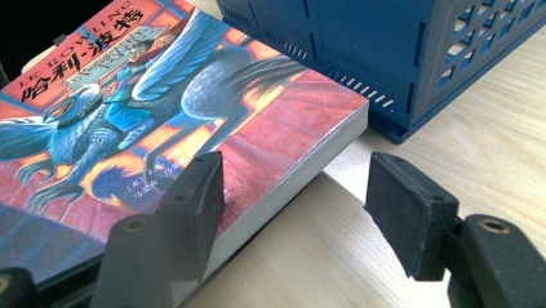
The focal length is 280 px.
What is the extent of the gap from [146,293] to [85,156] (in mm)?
136

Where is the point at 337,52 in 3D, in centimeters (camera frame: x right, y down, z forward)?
(4.2, -6.7, 18.3)

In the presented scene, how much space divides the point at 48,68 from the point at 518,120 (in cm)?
33.4

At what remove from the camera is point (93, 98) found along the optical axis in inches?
7.15

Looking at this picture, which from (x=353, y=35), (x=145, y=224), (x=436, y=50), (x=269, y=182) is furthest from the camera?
(x=353, y=35)

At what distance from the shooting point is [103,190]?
137 millimetres

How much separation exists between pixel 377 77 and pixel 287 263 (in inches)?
4.77

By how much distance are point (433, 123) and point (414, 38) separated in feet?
0.25

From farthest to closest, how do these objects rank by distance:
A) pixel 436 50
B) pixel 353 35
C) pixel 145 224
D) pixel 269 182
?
pixel 353 35 → pixel 436 50 → pixel 269 182 → pixel 145 224

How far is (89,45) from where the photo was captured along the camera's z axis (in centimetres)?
22.0

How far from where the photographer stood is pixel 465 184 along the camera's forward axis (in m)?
0.16

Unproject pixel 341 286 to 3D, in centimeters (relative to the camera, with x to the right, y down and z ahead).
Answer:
(3.6, 6.9, 14.6)

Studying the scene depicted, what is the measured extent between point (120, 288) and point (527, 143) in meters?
0.21

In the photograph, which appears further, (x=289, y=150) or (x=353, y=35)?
(x=353, y=35)

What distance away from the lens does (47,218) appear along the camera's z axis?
0.14 metres

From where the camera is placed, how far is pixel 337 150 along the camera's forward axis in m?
0.11

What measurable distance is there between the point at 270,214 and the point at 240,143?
29mm

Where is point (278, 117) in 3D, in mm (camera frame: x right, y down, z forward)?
(2, -14, 111)

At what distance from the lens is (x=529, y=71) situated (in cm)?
18.5

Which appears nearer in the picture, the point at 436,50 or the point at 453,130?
the point at 436,50

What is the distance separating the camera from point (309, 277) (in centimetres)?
15.3

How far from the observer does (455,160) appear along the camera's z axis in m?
0.17
